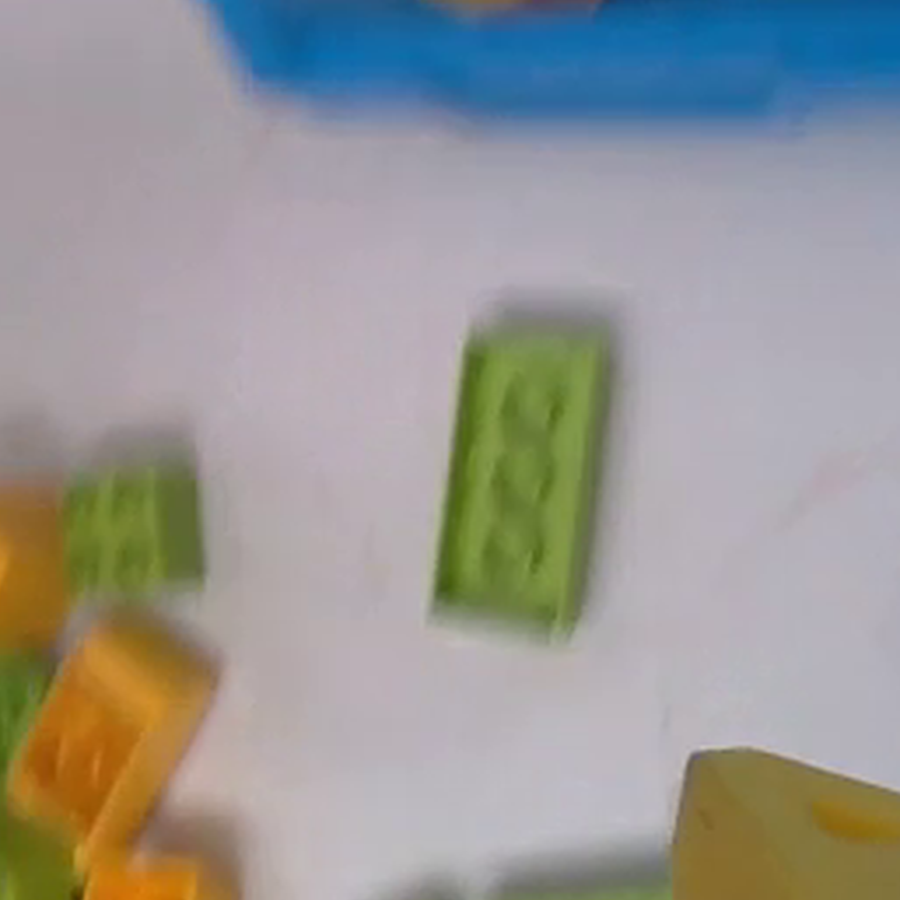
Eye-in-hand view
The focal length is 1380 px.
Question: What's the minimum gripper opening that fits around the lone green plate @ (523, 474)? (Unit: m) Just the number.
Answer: 0.035

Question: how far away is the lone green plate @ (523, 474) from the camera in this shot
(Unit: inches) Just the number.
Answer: 12.1

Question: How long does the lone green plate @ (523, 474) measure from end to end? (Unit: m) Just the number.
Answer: 0.071

